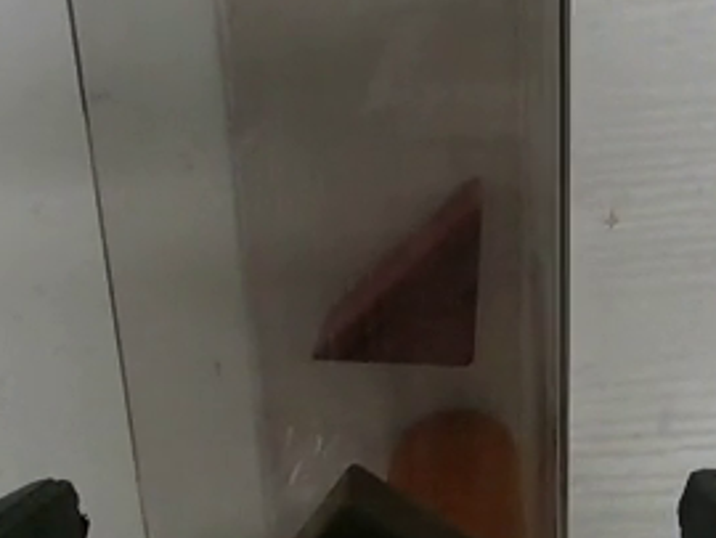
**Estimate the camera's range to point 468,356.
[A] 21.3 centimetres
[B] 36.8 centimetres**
[A]

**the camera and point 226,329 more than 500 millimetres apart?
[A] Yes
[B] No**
[B]

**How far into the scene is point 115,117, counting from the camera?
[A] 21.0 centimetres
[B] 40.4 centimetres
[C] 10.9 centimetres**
[A]

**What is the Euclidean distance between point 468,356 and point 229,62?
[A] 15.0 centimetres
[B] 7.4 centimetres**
[B]

